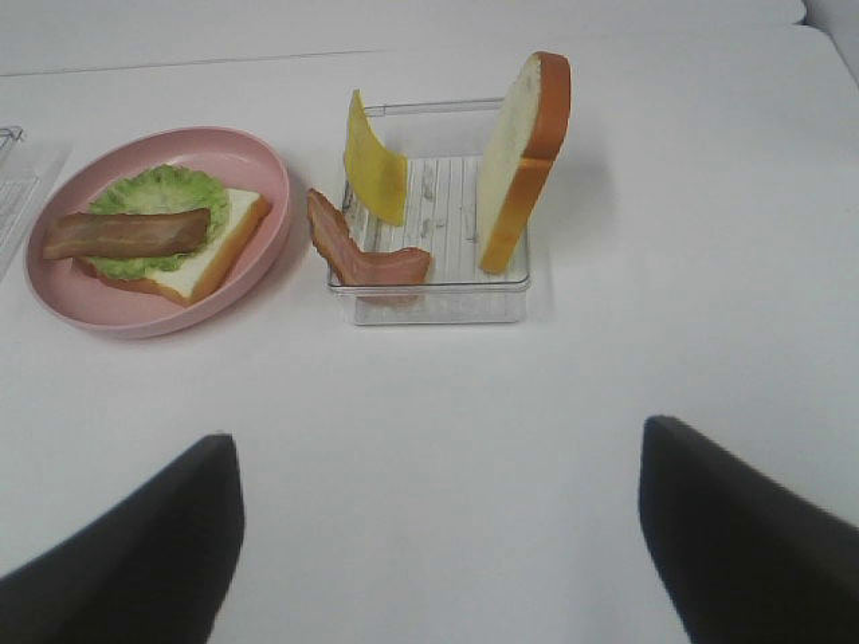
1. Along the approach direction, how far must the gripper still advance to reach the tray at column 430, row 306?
Approx. 12.3 in.
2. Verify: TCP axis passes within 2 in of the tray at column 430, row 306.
No
